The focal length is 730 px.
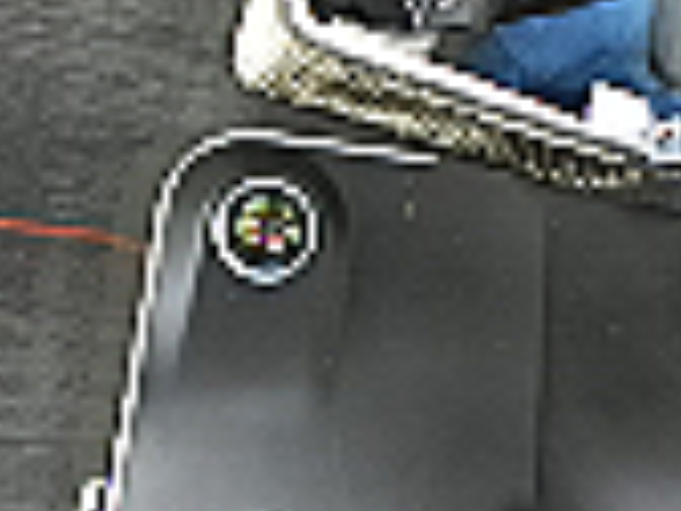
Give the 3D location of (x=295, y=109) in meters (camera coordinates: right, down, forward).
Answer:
(-0.040, -0.134, 0.669)

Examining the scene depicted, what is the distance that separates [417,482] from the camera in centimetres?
38.7

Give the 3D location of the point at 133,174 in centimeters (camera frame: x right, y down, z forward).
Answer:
(-17.6, -6.9, 63.0)

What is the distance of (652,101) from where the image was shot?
0.586 meters

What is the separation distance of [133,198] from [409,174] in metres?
0.301

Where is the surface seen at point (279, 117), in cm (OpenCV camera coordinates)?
(-5.4, -12.6, 66.5)

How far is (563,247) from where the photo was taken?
1.608 feet

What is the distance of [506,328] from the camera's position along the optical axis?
0.420 meters

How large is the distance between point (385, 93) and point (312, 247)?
8.92 inches

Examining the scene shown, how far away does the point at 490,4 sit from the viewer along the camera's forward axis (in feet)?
1.496

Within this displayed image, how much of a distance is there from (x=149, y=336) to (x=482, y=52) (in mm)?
425

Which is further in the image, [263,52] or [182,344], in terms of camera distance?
[263,52]

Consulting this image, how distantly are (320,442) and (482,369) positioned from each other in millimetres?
102

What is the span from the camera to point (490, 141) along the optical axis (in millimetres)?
634

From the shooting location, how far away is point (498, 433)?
15.99 inches

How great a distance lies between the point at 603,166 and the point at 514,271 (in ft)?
0.797

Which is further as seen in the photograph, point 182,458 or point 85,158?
point 85,158

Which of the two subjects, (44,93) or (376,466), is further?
(44,93)

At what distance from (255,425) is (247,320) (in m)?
0.053

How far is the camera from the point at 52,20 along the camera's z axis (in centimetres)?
61.5

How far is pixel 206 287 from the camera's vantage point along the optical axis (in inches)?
14.57
